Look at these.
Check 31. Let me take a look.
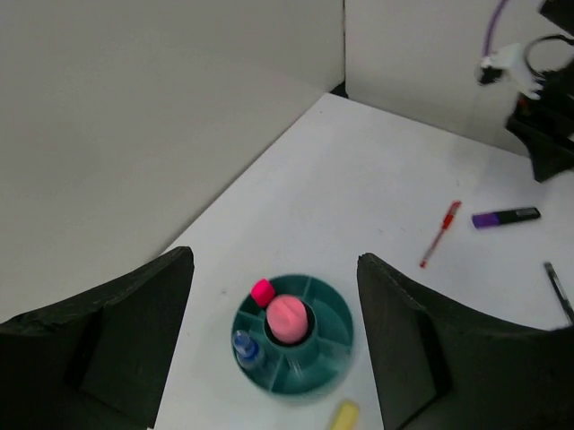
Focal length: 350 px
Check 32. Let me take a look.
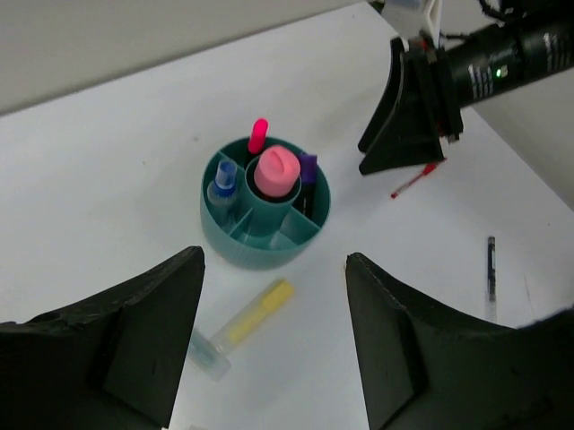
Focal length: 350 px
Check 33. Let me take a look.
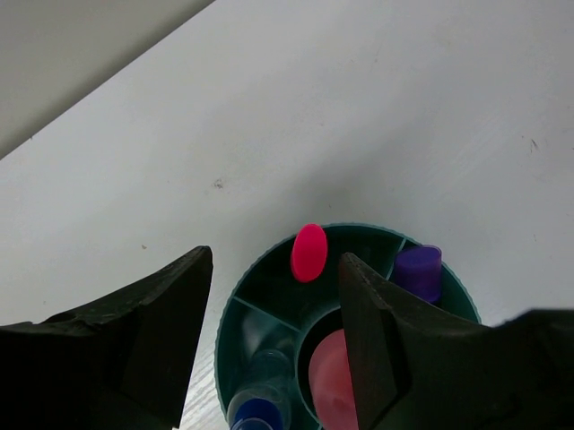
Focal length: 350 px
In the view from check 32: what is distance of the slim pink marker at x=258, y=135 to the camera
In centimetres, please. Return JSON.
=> {"value_cm": 38.9}
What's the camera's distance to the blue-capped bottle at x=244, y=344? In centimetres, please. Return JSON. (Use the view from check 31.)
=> {"value_cm": 36.3}
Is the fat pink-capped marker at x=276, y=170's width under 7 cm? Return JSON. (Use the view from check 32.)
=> {"value": true}
